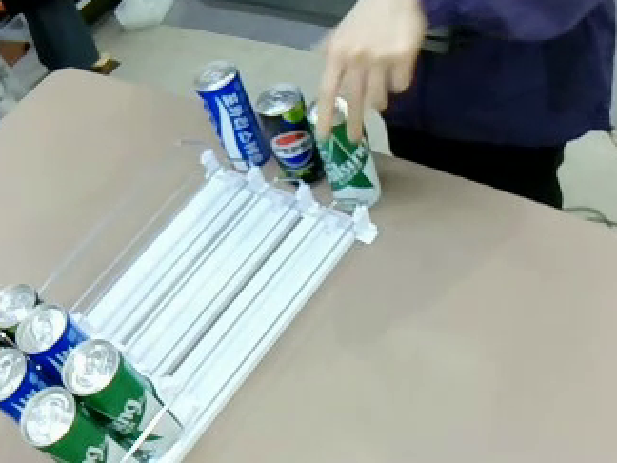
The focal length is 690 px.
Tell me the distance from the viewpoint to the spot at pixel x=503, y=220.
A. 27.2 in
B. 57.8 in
A. 27.2 in
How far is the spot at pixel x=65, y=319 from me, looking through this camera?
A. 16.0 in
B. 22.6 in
B. 22.6 in
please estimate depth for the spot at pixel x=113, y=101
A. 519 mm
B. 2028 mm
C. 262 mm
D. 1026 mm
D. 1026 mm
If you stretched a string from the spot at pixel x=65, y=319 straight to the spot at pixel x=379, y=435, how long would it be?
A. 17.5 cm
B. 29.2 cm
B. 29.2 cm
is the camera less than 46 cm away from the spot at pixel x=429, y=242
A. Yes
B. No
B. No
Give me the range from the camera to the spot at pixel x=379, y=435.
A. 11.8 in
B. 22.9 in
B. 22.9 in
